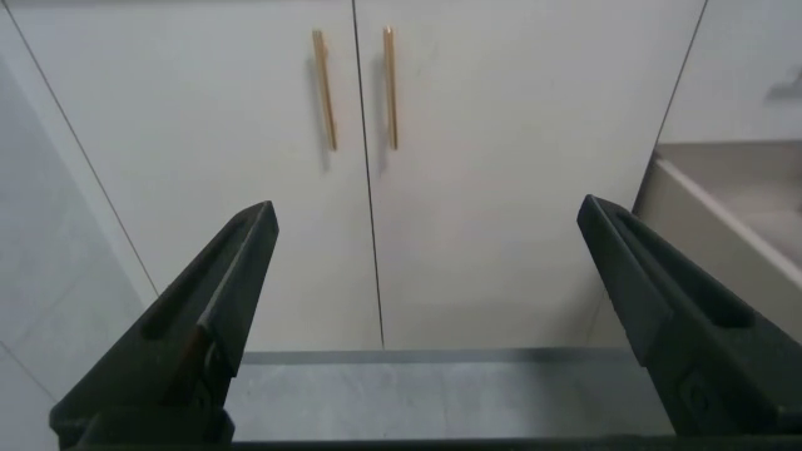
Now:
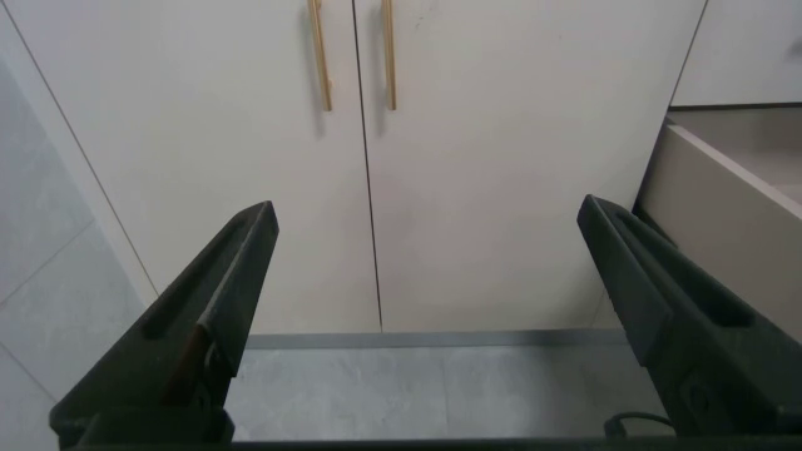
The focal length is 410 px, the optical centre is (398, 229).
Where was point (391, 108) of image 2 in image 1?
[393, 147]
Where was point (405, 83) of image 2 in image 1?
[406, 122]
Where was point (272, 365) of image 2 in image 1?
[277, 379]
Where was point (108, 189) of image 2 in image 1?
[123, 219]
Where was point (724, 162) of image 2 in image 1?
[708, 199]
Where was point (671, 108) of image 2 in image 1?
[659, 141]
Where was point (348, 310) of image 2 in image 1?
[351, 328]
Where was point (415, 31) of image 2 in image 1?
[415, 76]
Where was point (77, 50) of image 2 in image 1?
[97, 94]
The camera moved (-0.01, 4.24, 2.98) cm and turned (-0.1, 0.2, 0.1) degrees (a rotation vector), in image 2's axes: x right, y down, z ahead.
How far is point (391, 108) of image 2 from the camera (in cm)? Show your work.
Same point in image 1: (393, 147)
Lens distortion: small
Without the rotation = (393, 147) rotated by (0.1, -0.2, -0.1) degrees = (391, 146)
Disparity in y = 146 − 108 = 38 px
Pixels from centre = 146 − 229 = -83 px
Depth = (focal length × move down − pixels from centre × move ahead) / disparity = (410 × 4.24 − (-83) × 2.98) / 38 = (1738.4 − (-247.34)) / 38 = 1985.74 / 38 = 52.3 cm
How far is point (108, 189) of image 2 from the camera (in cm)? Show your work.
Same point in image 1: (123, 219)
Lens distortion: small
Without the rotation = (123, 219) rotated by (0.1, -0.2, -0.1) degrees = (121, 219)
Disparity in y = 219 − 189 = 30 px
Pixels from centre = 219 − 229 = -10 px
Depth = (focal length × move down − pixels from centre × move ahead) / disparity = (410 × 4.24 − (-10) × 2.98) / 30 = (1738.4 − (-29.8)) / 30 = 1768.2 / 30 = 58.9 cm
